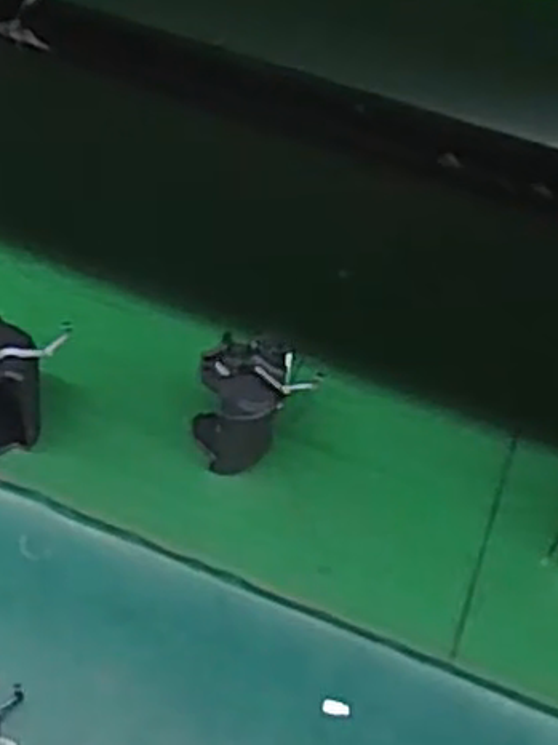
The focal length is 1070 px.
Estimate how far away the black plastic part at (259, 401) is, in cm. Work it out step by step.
Edge pixels: (295, 350), (208, 468)
Actual span ≈ 7.2 cm
Span in the image = sqrt((295 - 208)^2 + (468 - 350)^2) = 147 px
Distance = focal length * actual span / span in the image = 1070 * 7.2 / 147 = 52.4 cm
